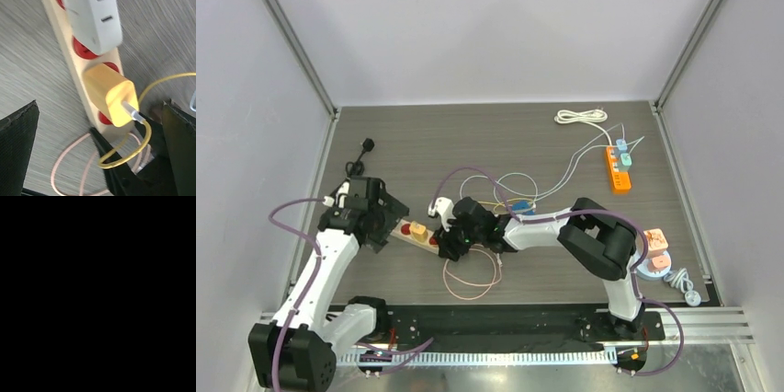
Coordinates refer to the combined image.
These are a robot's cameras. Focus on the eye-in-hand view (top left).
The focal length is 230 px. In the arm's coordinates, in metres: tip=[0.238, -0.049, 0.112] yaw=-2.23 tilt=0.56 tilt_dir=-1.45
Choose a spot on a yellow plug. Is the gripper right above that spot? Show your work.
Yellow plug: pixel (109, 96)
Going straight down, the gripper lands at: (69, 64)
Error right in the image ≈ 0.016 m
Error up in the image ≈ -0.009 m
Image right, in the arm's axes = (cos(yaw), sin(yaw)) = (cos(-2.23), sin(-2.23)) = (-0.612, -0.790)
Image up, in the arm's axes = (-sin(yaw), cos(yaw)) = (0.790, -0.612)
Move = error right · image right + error up · image up = 0.016 · (-0.612, -0.790) + (-0.009) · (0.790, -0.612) = (-0.017, -0.007) m
Target = tip + move = (0.238, -0.049) + (-0.017, -0.007) = (0.221, -0.056) m
Distance to move = √((-0.017)² + (-0.007)²) = 0.018 m
Lined up (within 0.02 m)? 0.018 < 0.02, so yes
